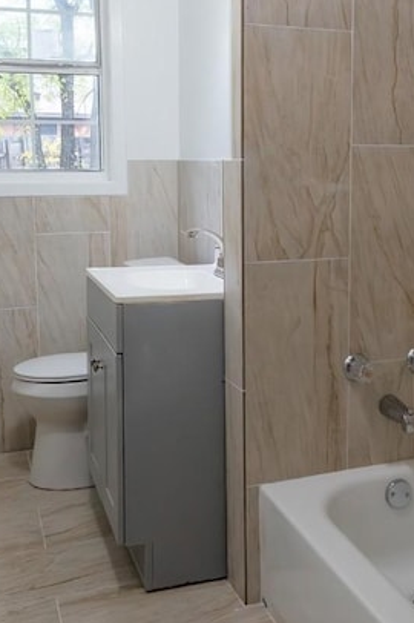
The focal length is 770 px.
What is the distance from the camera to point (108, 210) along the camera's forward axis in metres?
3.52

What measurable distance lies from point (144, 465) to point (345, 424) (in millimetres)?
600

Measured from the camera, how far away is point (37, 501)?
9.99ft

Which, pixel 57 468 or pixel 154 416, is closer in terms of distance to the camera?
pixel 154 416

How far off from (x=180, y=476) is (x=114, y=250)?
1.47m

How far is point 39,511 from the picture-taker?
2.95 m

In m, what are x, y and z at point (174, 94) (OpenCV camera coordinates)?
(-0.15, -1.01, 3.54)

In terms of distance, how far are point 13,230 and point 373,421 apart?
73.3 inches

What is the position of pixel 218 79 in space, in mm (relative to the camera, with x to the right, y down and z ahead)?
(47, -909, 2950)

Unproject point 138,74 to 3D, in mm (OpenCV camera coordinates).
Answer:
(-306, -1082, 3470)

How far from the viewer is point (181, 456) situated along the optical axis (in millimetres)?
2335

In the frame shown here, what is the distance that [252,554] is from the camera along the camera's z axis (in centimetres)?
226

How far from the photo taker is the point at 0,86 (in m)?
3.41

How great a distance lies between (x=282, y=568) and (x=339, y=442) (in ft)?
1.28

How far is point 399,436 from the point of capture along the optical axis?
2.32m

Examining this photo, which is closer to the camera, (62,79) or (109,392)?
(109,392)

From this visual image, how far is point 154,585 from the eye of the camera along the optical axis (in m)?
2.38

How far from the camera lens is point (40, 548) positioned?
2.67 meters

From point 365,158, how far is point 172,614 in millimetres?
1402

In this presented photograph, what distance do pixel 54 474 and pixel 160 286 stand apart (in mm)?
1089
